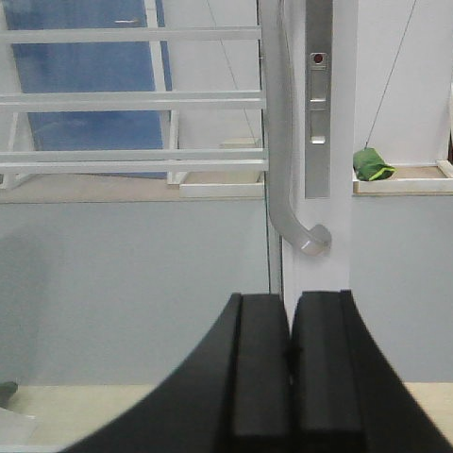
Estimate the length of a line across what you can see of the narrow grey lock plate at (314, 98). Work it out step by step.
True span ≈ 2.3 cm
Opposite edges: (306, 98), (329, 99)
Apparent span = √((329 - 306)² + (99 - 98)²) = 23 px
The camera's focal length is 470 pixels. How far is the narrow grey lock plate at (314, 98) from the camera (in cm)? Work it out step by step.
Depth = focal length · true span / apparent span = 470 · 2.3 / 23 = 47.0 cm
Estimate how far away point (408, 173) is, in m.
2.996
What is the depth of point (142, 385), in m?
0.681
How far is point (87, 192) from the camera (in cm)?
54.3
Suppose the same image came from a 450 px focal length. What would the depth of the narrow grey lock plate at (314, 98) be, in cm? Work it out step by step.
Depth = focal length · true span / apparent span = 450 · 2.3 / 23 = 45.0 cm
